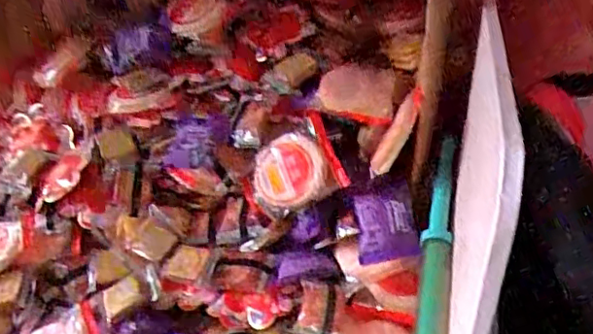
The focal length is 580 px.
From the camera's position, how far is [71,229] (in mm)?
673

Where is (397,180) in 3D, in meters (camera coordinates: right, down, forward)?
(0.104, 0.014, 0.598)

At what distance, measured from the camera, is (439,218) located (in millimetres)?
563

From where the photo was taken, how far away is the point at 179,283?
2.002 feet

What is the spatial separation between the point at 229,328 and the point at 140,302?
0.330 feet

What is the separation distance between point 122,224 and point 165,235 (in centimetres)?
5.6

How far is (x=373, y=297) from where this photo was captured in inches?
22.58

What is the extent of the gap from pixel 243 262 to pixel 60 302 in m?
0.200

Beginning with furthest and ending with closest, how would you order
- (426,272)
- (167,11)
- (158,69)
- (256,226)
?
(158,69), (167,11), (256,226), (426,272)

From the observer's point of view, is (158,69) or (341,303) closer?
(341,303)

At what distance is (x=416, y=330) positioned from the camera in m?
0.530

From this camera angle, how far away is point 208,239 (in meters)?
0.640

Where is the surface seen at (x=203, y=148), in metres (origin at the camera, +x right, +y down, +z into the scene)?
(-0.110, -0.022, 0.682)

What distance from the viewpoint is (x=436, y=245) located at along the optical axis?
0.559 metres

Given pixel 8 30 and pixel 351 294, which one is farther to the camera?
pixel 8 30

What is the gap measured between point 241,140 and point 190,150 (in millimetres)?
61

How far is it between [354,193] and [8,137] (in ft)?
1.599

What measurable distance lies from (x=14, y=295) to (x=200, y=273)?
203mm

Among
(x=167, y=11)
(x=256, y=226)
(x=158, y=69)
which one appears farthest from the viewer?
(x=158, y=69)

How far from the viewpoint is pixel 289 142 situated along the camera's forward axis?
0.646 meters

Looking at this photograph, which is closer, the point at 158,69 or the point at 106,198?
the point at 106,198

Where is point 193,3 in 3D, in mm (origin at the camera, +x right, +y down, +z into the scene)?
(-118, -188, 661)

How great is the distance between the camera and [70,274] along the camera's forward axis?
0.637m
